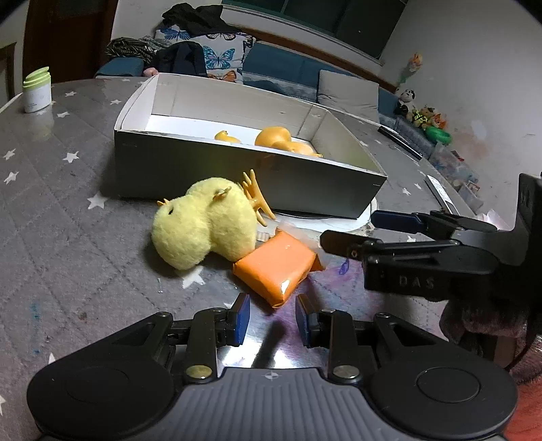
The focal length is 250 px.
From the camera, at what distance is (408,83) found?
2.067 metres

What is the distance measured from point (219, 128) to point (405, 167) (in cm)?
43.9

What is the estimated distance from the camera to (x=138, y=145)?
166 mm

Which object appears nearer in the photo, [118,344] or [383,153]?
[118,344]

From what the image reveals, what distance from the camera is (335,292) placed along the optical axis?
21.6 cm

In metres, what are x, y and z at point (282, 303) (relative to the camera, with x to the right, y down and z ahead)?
(0.007, 0.046, 0.175)

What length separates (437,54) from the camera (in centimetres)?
162.0

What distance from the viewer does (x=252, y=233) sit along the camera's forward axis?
18.4cm

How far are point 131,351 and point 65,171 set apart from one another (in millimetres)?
253

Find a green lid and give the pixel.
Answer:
(37, 77)

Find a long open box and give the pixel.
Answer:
(236, 176)

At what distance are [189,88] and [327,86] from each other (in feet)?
6.122

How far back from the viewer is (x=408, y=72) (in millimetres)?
2022

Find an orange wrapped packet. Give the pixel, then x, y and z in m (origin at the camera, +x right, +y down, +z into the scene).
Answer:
[274, 268], at (0.001, 0.021, 0.183)

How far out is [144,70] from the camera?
896mm

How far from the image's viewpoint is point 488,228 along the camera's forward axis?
15.9cm

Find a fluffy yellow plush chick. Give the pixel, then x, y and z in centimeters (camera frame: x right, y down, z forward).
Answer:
[203, 227], at (-4.6, -0.8, 16.1)

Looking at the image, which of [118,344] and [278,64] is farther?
[278,64]

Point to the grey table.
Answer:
(50, 237)

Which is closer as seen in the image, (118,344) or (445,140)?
(118,344)

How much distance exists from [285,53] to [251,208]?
1.958 m

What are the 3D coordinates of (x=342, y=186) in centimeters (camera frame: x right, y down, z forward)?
(7.3, -5.6, 25.5)
